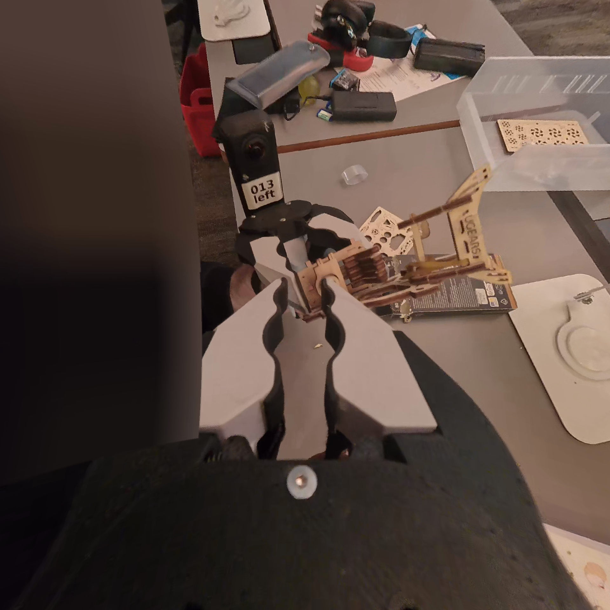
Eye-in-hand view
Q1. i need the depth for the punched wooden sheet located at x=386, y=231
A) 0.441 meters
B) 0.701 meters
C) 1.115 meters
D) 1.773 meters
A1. A

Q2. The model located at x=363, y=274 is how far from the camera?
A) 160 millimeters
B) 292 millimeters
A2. A

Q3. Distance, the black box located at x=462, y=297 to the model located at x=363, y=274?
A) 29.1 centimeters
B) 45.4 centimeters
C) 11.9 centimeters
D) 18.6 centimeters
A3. A

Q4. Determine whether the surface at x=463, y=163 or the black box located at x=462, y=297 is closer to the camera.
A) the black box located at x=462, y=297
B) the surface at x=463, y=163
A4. A

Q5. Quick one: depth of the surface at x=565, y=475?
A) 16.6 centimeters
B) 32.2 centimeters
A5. B

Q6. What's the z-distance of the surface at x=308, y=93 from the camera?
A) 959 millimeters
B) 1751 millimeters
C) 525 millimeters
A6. C

